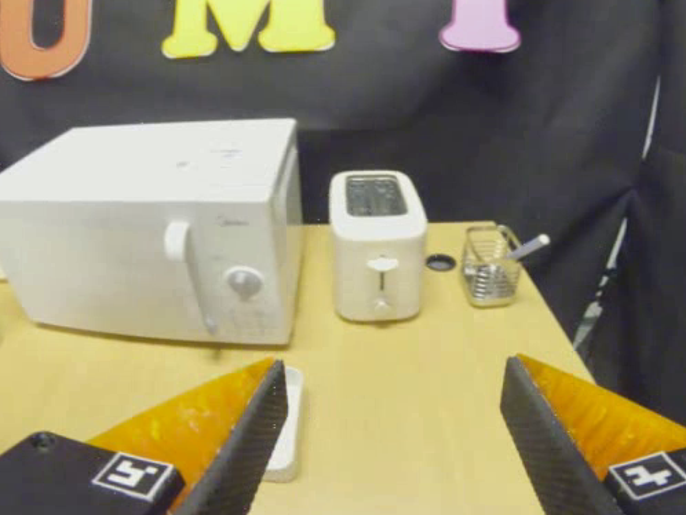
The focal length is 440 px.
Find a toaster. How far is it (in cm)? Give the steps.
Position in the image: (378, 243)
Opposite edges: (334, 247), (423, 247)
Span in pixels = 423 - 334 = 89 px
Actual span ≈ 11.3 cm
Distance = focal length * actual span / span in pixels = 440 * 11.3 / 89 = 55.9 cm
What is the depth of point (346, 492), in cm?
33.3
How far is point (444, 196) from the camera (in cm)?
98.6
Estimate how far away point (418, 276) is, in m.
0.580
